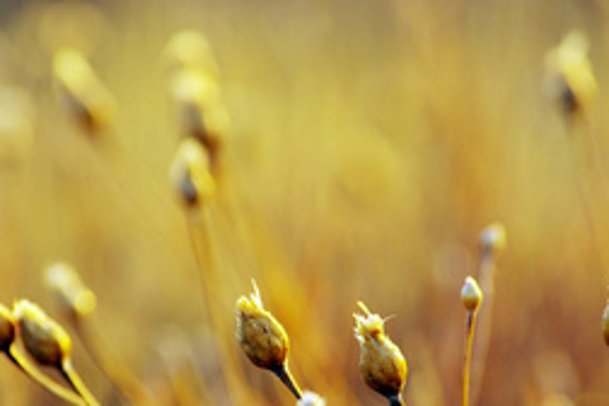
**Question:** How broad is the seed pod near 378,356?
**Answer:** Probably around 7 millimetres.

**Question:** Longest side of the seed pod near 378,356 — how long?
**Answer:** About 16 millimetres.

